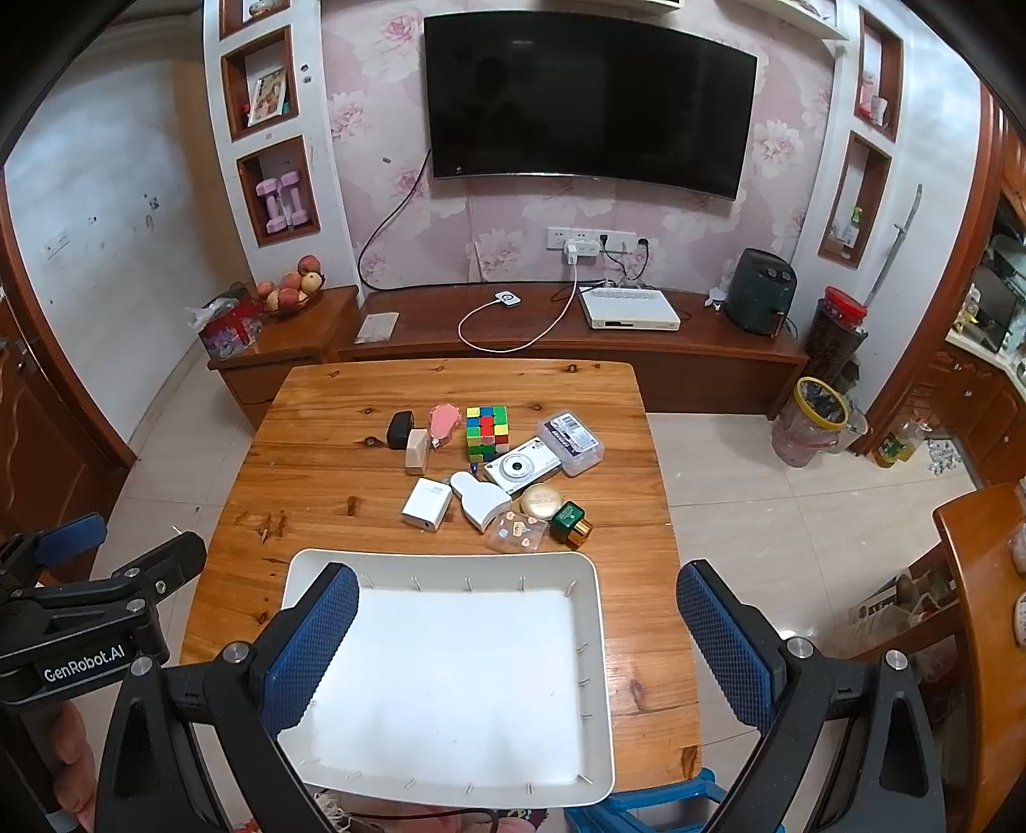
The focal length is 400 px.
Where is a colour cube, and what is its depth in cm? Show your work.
Pixel: (486, 423)
Edge pixels: (486, 407), (489, 461)
Size in the image = sqrt((489 - 486)**2 + (461 - 407)**2) = 54 px
True size ~ 7.1 cm
Depth = focal length * true size / size in the image = 400 * 7.1 / 54 = 52.6 cm
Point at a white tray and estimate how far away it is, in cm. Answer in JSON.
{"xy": [461, 689], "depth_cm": 34.7}
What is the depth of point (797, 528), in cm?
113.8
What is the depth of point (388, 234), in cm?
122.4
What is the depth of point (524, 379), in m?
0.63
